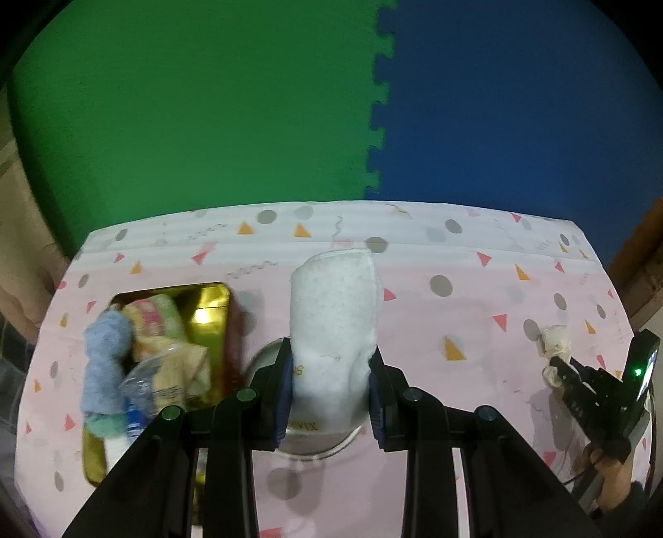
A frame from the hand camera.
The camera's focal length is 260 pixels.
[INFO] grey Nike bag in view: no
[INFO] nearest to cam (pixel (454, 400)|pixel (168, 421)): pixel (168, 421)
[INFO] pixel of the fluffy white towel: (334, 315)
